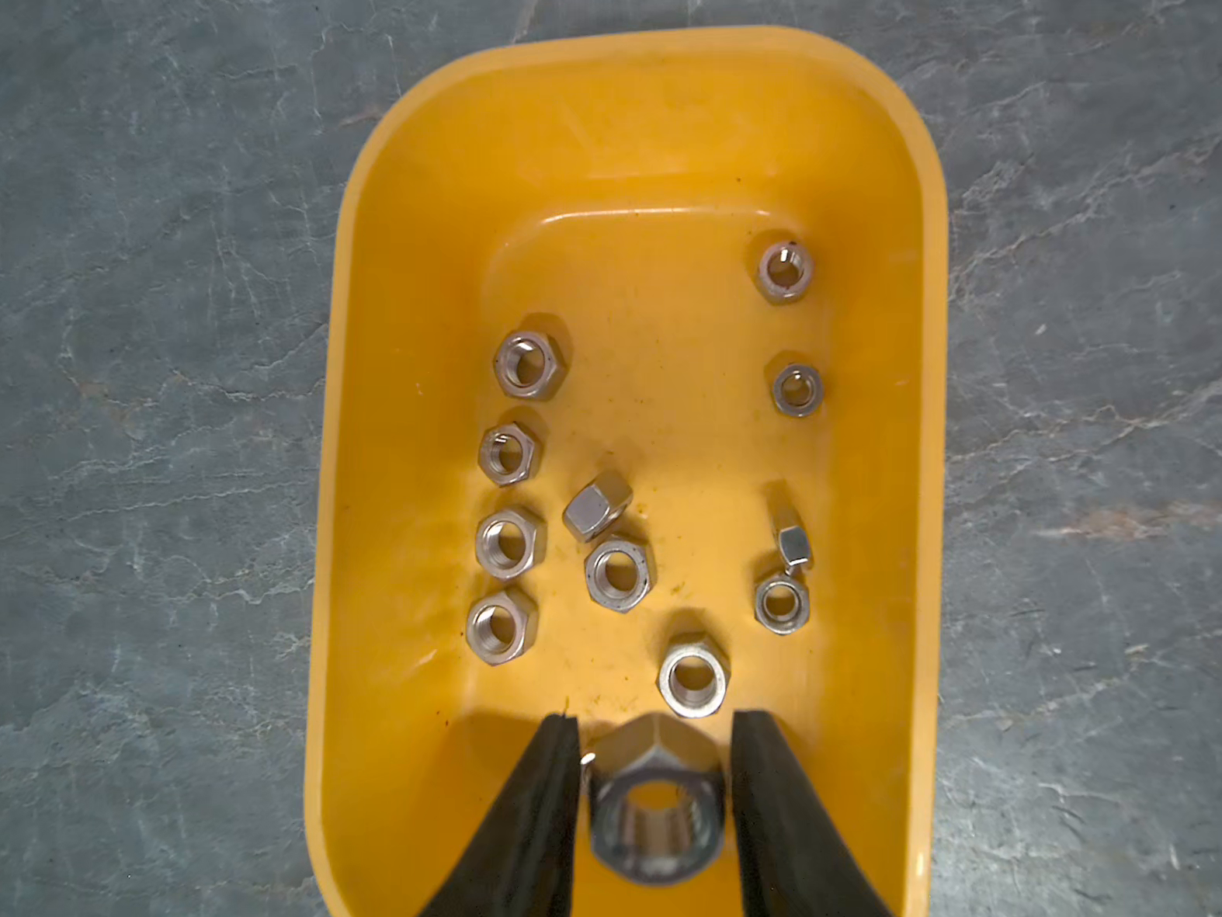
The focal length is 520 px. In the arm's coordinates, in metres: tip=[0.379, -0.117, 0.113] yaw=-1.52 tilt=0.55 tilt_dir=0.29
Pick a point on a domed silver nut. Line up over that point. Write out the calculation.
Domed silver nut: pixel (501, 616)
Where the gripper would land: (645, 746)
Offset right in the image ≈ -0.070 m
Offset up in the image ≈ -0.002 m
Image right, in the arm's axes = (cos(yaw), sin(yaw)) = (cos(-1.52), sin(-1.52)) = (0.051, -0.999)
Image up, in the arm's axes = (-sin(yaw), cos(yaw)) = (0.999, 0.051)
Move = offset right × image right + offset up × image up = -0.070 × (0.051, -0.999) + (-0.002) × (0.999, 0.051) = (-0.006, 0.070) m
Target = tip + move = (0.379, -0.117) + (-0.006, 0.070) = (0.373, -0.047) m
Length of the move = √((-0.006)² + 0.070²) = 0.070 m
Lined up before the move (within 0.02 m)? 0.070 ≥ 0.02, so no
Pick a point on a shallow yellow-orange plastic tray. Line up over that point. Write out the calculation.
Shallow yellow-orange plastic tray: pixel (579, 182)
Where the gripper would land: (645, 746)
Offset right in the image ≈ -0.035 m
Offset up in the image ≈ 0.149 m
Image right, in the arm's axes = (cos(yaw), sin(yaw)) = (cos(-1.52), sin(-1.52)) = (0.051, -0.999)
Image up, in the arm's axes = (-sin(yaw), cos(yaw)) = (0.999, 0.051)
Move = offset right × image right + offset up × image up = -0.035 × (0.051, -0.999) + 0.149 × (0.999, 0.051) = (0.147, 0.043) m
Target = tip + move = (0.379, -0.117) + (0.147, 0.043) = (0.526, -0.074) m
Length of the move = √(0.147² + 0.043²) = 0.153 m
Lined up before the move (within 0.02 m)? 0.153 ≥ 0.02, so no
